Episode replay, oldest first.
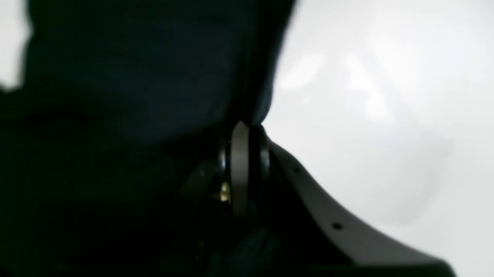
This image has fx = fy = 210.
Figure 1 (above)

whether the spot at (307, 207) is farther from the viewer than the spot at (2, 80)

No

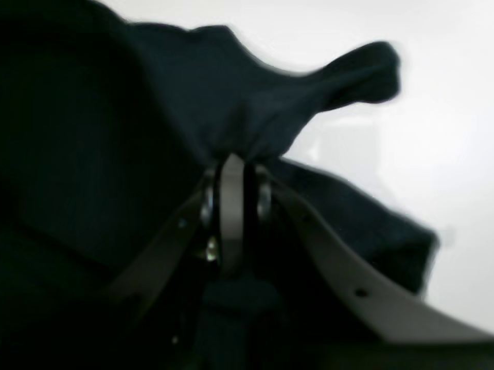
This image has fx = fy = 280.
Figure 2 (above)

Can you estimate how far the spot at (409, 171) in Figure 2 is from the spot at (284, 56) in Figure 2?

138 mm

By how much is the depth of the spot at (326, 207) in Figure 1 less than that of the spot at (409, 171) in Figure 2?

164 mm

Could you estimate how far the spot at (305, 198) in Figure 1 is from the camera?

64 mm

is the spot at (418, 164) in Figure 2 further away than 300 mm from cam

No

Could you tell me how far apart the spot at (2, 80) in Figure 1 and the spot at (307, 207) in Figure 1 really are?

186 mm

